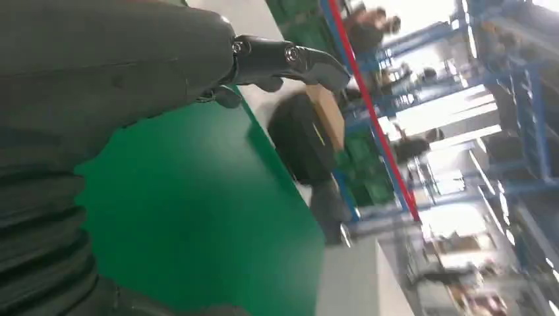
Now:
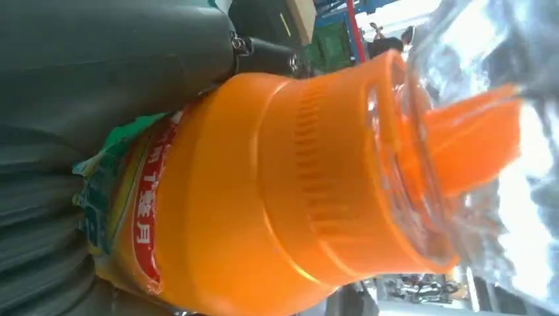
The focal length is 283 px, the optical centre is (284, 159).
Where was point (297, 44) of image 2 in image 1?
[330, 152]
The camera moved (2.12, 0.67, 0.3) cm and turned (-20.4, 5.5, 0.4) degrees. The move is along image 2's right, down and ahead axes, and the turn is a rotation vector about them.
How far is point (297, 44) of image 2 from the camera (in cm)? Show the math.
Same point in image 1: (330, 152)
Lens distortion: small
Without the rotation = (330, 152) rotated by (20.4, -5.5, -0.4) degrees = (304, 46)
Disparity in x = 304 - 297 = 7 px, too small to triangulate
Estimated depth ≈ 84.5 cm
